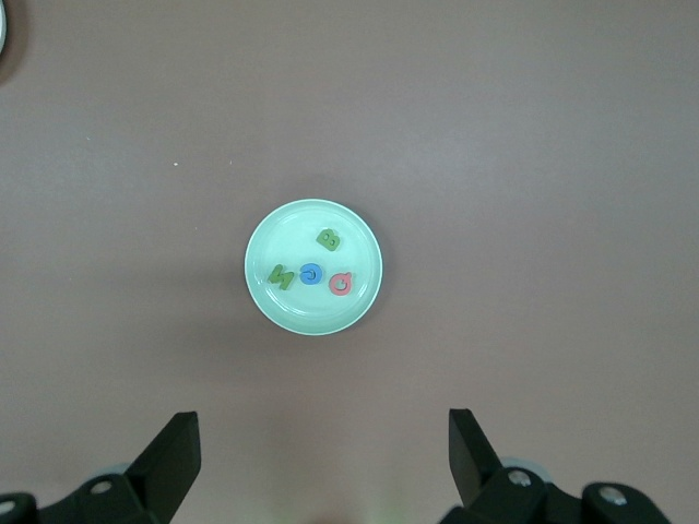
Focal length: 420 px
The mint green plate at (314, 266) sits 25 inches from the camera.
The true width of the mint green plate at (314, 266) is 8 inches.
